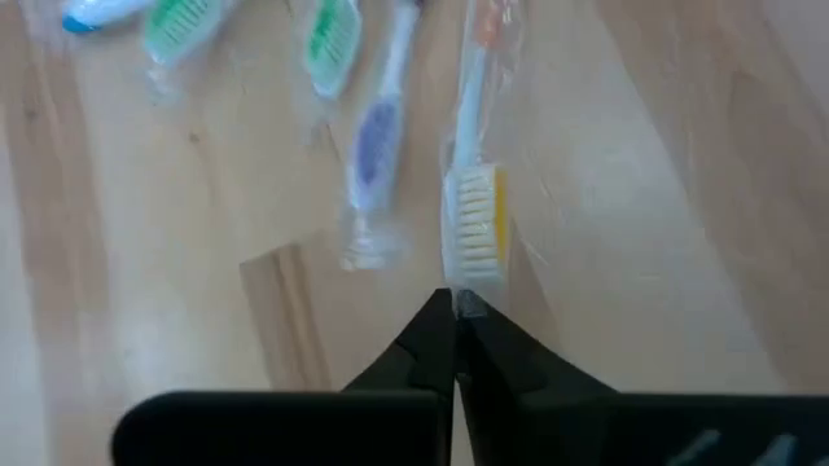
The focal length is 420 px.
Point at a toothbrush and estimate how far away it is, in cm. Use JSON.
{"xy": [334, 36], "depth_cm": 13.0}
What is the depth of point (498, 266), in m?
0.12
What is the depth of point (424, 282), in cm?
12.2
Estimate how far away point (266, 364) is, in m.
0.13
